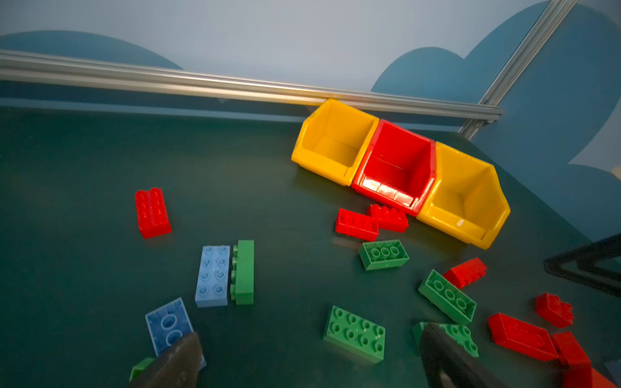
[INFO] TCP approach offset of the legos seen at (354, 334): 9 cm.
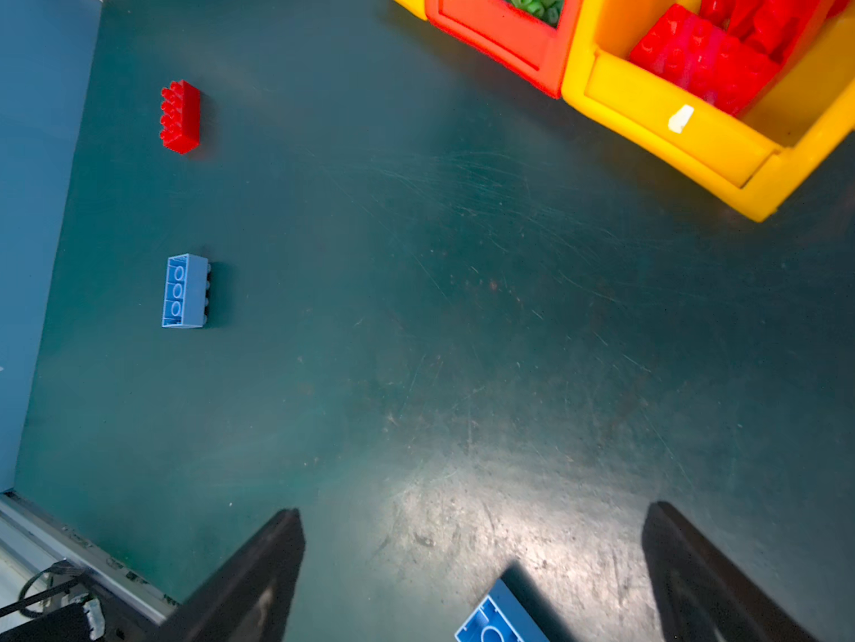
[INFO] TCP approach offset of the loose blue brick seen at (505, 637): 5 cm.
